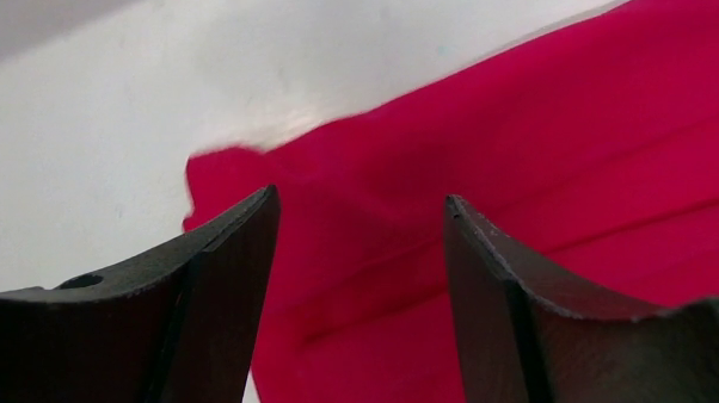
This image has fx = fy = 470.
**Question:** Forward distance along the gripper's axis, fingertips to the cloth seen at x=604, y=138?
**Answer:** 8.4 cm

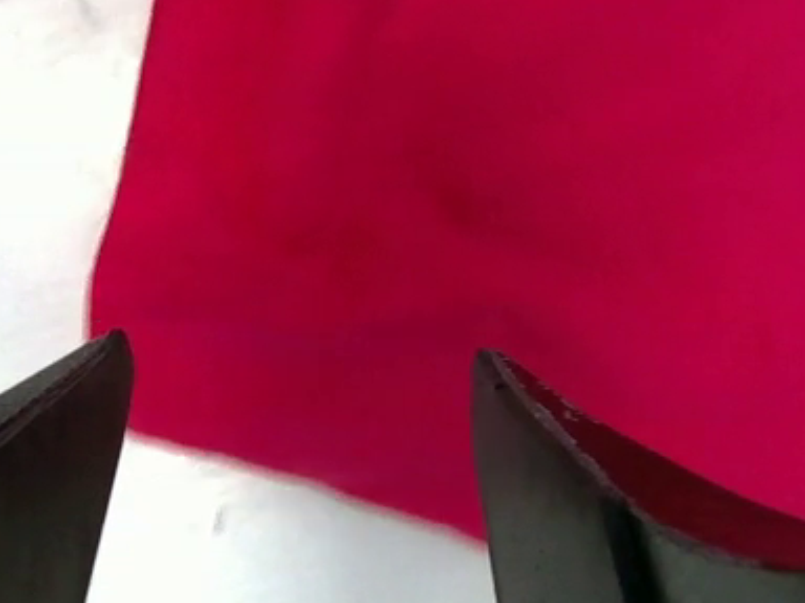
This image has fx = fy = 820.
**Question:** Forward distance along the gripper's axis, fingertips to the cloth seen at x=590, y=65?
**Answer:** 10.8 cm

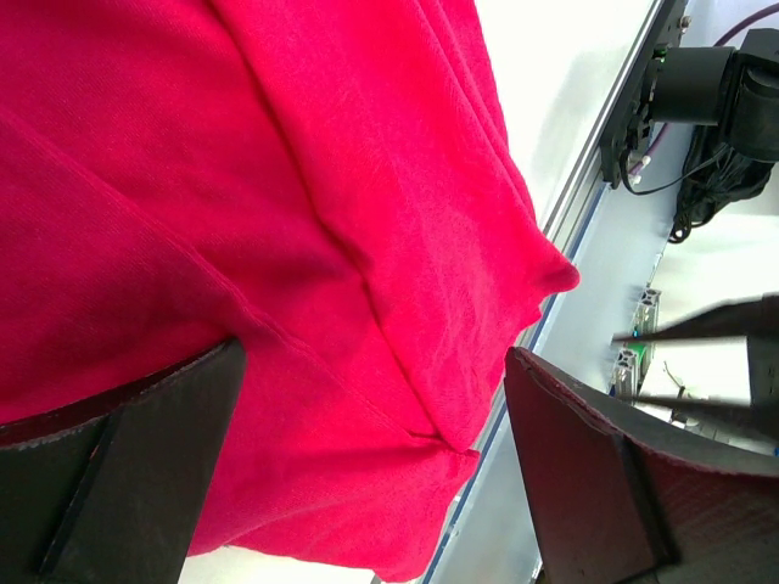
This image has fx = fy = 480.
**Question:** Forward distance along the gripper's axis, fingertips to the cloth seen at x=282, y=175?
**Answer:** 3.9 cm

